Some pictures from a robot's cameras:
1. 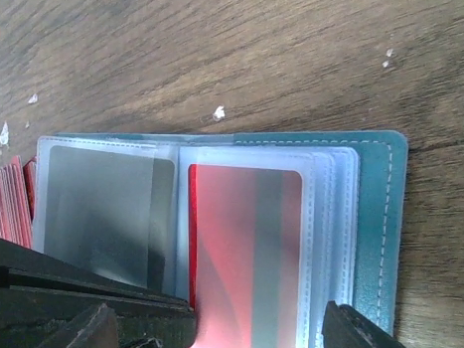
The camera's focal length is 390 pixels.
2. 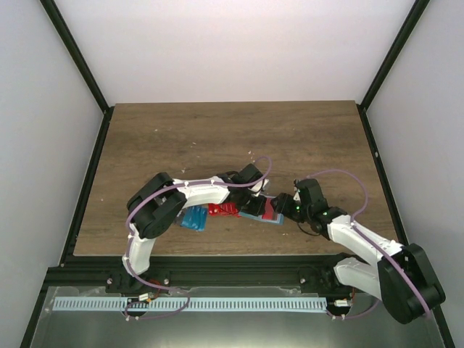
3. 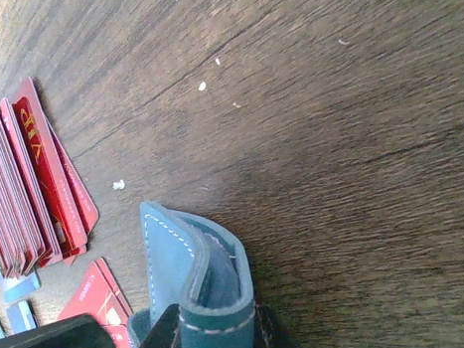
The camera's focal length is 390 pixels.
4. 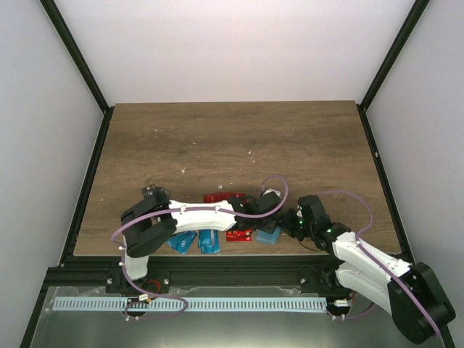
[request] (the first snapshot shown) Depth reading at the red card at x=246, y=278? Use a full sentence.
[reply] The distance from the camera to the red card at x=246, y=278 comes out to 126 mm.
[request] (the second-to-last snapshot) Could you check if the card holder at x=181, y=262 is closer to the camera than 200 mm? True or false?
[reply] True
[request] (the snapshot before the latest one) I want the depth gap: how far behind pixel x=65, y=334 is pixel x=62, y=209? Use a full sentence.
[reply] How much farther pixel x=62, y=209 is than pixel x=65, y=334 from the camera: 84 mm.
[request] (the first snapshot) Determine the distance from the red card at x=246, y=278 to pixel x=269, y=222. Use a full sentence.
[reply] The distance from the red card at x=246, y=278 to pixel x=269, y=222 is 22 mm.
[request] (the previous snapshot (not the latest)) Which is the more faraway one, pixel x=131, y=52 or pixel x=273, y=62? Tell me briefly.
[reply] For pixel x=131, y=52 versus pixel x=273, y=62, the deeper object is pixel x=131, y=52.
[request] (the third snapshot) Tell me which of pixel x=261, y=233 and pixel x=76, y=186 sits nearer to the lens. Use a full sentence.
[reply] From the camera's viewpoint, the closer of pixel x=261, y=233 and pixel x=76, y=186 is pixel x=261, y=233.
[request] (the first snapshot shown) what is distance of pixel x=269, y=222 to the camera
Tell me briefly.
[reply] The camera sees pixel x=269, y=222 at a depth of 119 mm.
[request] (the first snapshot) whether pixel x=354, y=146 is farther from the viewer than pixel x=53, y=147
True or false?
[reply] False
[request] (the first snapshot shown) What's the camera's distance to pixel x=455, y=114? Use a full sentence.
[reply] The estimated depth of pixel x=455, y=114 from the camera is 108 mm.
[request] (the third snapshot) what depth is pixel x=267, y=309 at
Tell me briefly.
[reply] The depth of pixel x=267, y=309 is 88 mm.
